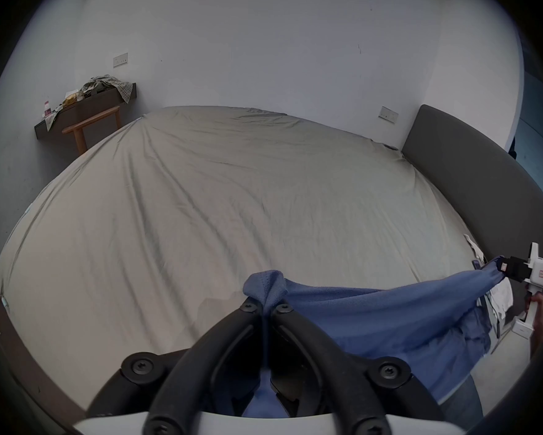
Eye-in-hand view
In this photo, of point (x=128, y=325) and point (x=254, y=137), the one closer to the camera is point (x=128, y=325).
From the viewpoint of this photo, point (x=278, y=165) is five hundred sixteen millimetres away.
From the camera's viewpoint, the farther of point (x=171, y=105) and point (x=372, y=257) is point (x=171, y=105).
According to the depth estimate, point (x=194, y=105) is one thousand forty-eight millimetres from the camera.
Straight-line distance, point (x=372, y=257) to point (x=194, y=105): one thousand four hundred two millimetres.
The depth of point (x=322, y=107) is one thousand sixty millimetres.
